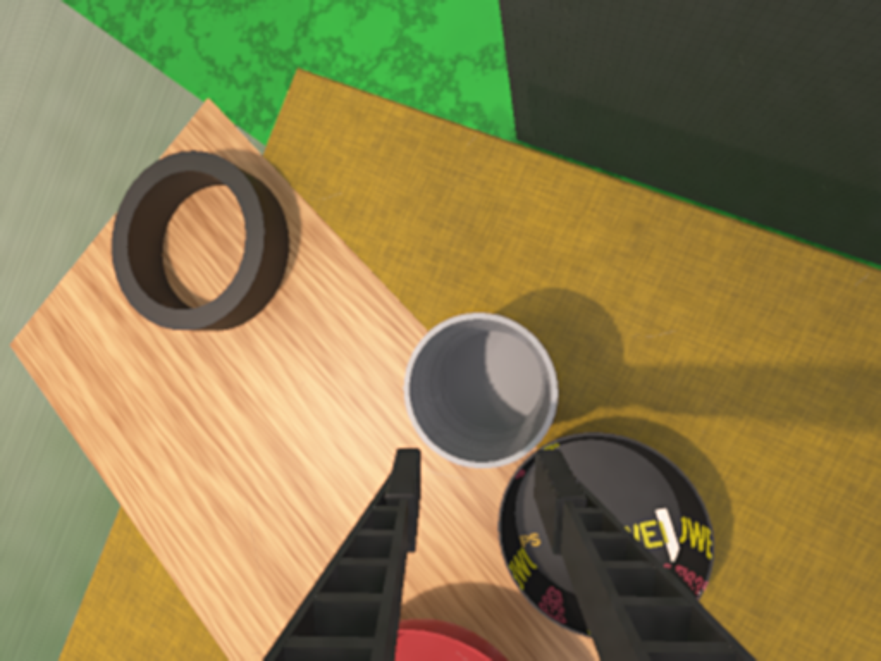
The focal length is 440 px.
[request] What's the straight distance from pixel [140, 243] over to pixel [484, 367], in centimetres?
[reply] 21.0 cm
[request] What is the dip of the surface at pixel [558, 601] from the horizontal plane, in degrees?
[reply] 69 degrees
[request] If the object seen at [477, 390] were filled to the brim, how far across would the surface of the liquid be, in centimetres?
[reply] 5.6 cm
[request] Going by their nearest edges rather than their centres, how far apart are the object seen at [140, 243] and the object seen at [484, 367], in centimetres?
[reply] 10.2 cm
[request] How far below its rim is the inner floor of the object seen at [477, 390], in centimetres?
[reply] 5.0 cm
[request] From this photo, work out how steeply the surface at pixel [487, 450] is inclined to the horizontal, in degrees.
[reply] 87 degrees
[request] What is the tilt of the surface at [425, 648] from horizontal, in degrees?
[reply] 0 degrees
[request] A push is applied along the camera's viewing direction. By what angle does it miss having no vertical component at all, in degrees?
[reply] 77 degrees
